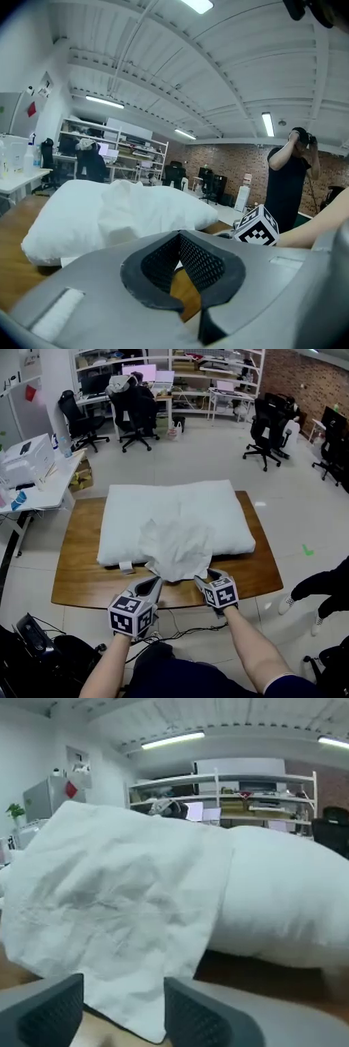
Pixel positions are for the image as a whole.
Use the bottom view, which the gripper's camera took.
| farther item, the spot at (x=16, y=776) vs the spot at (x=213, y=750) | the spot at (x=213, y=750) |
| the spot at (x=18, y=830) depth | 0.9 metres |
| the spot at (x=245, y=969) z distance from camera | 0.2 metres |
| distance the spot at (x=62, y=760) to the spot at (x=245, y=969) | 2.7 metres |
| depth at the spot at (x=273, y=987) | 0.2 metres |
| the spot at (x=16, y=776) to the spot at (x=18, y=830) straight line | 1.0 metres |
